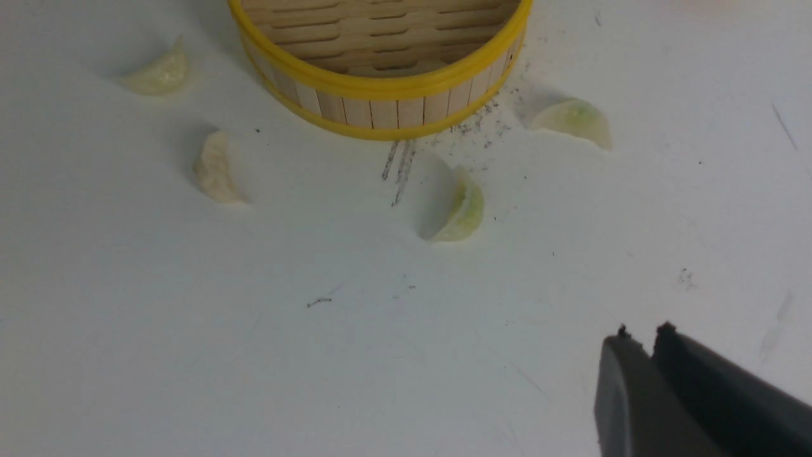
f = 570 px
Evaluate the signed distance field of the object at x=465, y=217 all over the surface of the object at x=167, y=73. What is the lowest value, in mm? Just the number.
221
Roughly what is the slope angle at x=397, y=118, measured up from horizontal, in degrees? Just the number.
89
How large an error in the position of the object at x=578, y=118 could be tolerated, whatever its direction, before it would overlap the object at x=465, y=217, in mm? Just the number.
63
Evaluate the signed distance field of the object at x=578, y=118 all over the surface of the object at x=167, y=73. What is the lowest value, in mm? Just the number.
268
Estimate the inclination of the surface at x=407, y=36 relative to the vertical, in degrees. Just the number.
88
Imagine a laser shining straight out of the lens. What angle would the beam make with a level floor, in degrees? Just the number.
69
